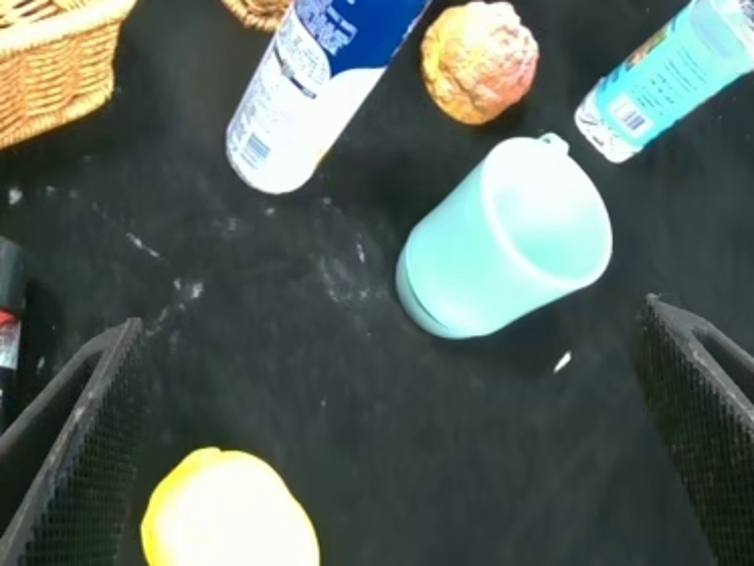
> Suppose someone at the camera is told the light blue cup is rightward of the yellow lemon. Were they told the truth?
Yes
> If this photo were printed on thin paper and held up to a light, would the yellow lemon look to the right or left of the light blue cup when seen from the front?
Left
